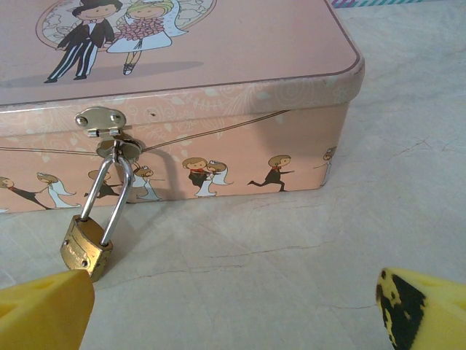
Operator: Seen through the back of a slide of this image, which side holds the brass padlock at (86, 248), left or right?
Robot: right
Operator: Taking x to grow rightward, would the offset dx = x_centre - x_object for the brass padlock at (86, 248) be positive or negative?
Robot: positive
